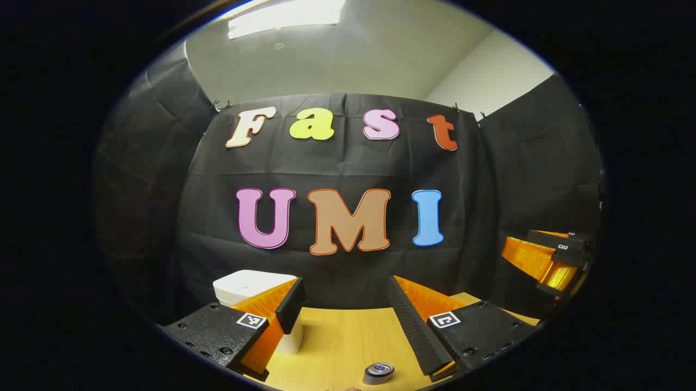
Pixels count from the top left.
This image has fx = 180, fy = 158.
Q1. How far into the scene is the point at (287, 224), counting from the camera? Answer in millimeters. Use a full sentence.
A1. The z-distance from the camera to the point at (287, 224) is 659 millimeters.

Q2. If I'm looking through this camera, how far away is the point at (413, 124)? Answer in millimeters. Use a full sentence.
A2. The z-distance from the camera to the point at (413, 124) is 770 millimeters.

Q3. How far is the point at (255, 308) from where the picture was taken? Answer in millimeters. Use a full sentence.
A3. The point at (255, 308) sits 77 millimeters from the camera.

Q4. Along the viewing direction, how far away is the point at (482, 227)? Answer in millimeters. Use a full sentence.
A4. The distance between the lens and the point at (482, 227) is 612 millimeters.

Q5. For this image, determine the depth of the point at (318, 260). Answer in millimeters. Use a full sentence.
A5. The point at (318, 260) sits 646 millimeters from the camera.

